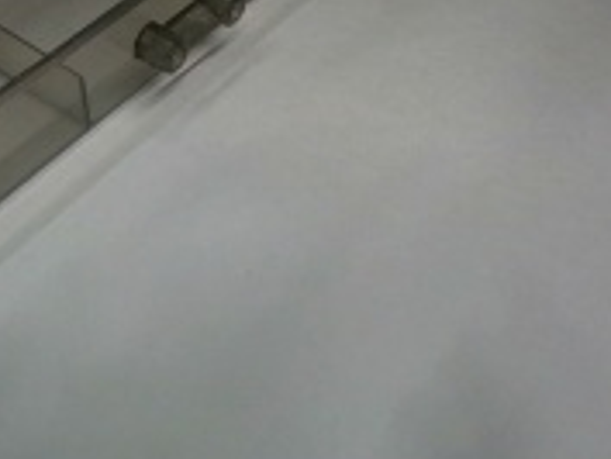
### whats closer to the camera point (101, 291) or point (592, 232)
I'd say point (101, 291).

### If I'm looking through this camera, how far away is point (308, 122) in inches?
Estimated at 8.1 inches.

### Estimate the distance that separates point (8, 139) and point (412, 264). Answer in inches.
3.9 inches or so.

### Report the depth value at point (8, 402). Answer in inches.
Roughly 5.8 inches from the viewpoint.

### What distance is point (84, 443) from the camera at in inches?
I'd say 5.7 inches.

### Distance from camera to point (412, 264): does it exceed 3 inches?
yes

